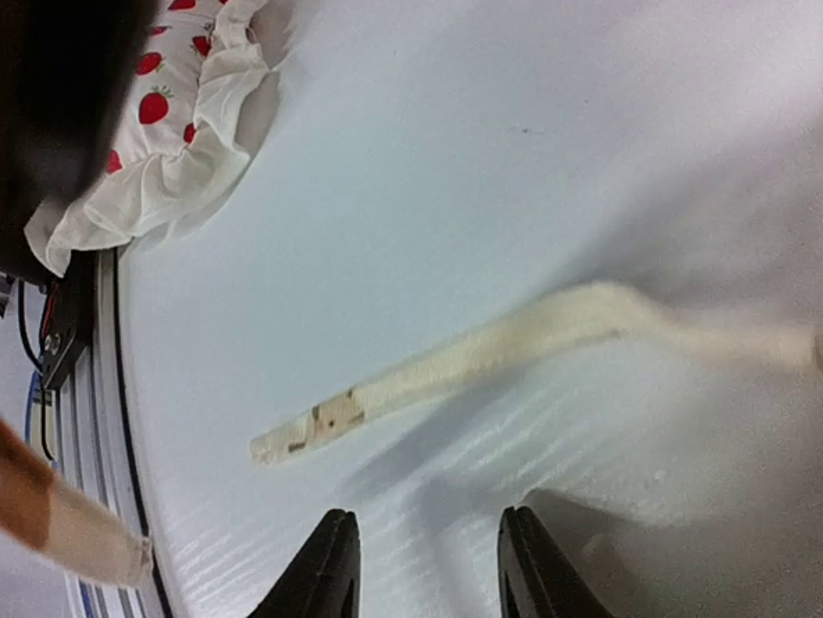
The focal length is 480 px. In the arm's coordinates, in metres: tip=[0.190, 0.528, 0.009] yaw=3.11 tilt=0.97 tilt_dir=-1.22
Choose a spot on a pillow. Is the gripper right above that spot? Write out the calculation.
Pillow: at (175, 159)
Going straight down, the gripper lands at: (458, 523)
Error right in the image ≈ -0.132 m
Error up in the image ≈ 0.148 m
Image right, in the arm's axes = (cos(yaw), sin(yaw)) = (cos(3.11), sin(3.11)) = (-1.000, 0.032)
Image up, in the arm's axes = (-sin(yaw), cos(yaw)) = (-0.032, -1.000)
Move = error right × image right + error up × image up = -0.132 × (-1.000, 0.032) + 0.148 × (-0.032, -1.000) = (0.127, -0.152) m
Goal = tip + move = (0.190, 0.528) + (0.127, -0.152) = (0.317, 0.376) m
Length of the move = √(0.127² + (-0.152)²) = 0.198 m
Lined up (within 0.02 m)? 0.198 ≥ 0.02, so no
